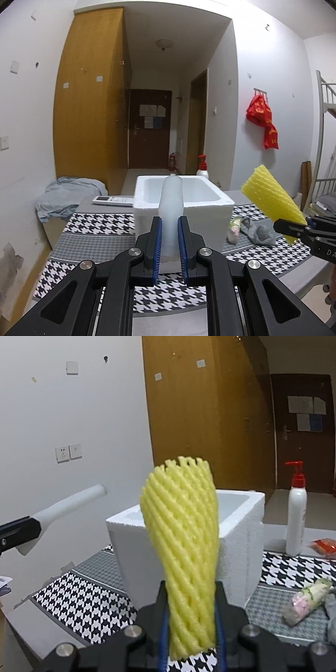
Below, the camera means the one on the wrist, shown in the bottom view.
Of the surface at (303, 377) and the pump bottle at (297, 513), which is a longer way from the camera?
The surface at (303, 377).

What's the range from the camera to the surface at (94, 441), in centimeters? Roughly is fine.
~135 cm.

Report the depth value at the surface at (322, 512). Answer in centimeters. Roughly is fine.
~249 cm.

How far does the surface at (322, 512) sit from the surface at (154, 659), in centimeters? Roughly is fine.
~316 cm.

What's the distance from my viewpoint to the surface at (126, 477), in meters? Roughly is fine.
~1.60 m.

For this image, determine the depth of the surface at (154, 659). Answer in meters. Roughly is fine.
~0.06 m.

